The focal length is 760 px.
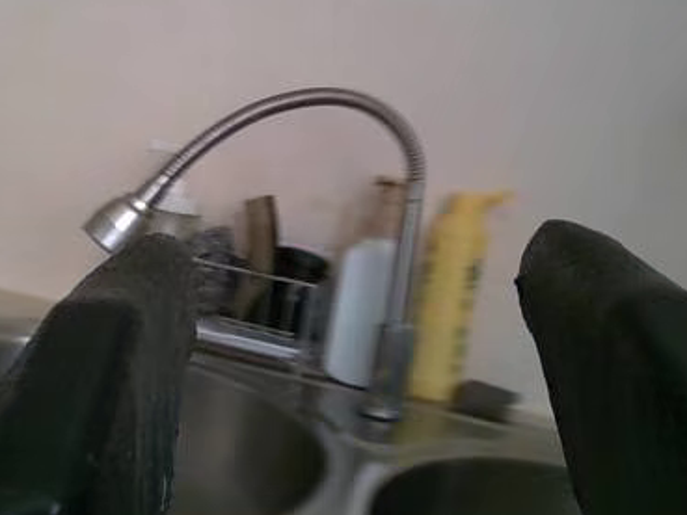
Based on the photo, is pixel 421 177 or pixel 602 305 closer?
pixel 602 305

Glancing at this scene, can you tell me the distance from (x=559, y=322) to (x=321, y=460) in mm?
428

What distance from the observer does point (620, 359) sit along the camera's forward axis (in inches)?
2.94

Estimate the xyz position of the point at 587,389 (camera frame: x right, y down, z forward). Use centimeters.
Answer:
(2.6, 1.4, 8.3)

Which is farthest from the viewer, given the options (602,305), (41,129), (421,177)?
(41,129)

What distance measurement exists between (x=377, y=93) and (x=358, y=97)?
141 millimetres

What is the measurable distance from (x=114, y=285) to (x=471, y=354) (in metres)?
0.646

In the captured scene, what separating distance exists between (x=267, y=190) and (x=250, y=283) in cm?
10.7

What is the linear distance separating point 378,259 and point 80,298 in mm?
578

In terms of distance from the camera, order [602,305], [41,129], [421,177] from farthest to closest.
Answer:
1. [41,129]
2. [421,177]
3. [602,305]

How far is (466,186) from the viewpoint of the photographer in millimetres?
696

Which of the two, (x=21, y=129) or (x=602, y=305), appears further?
(x=21, y=129)

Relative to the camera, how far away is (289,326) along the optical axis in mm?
673

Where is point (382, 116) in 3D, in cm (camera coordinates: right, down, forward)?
(2.9, -11.2, 58.5)

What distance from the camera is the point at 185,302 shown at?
0.091 m

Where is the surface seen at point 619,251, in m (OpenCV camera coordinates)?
(0.033, -0.001, 0.092)

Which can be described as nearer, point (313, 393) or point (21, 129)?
point (313, 393)

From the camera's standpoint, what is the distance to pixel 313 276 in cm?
68.4

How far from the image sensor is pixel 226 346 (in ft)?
2.192

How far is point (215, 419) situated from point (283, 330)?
0.107 metres

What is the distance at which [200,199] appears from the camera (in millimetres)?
742

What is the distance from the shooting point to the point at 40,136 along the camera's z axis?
0.773 m

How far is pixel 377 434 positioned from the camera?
558 millimetres
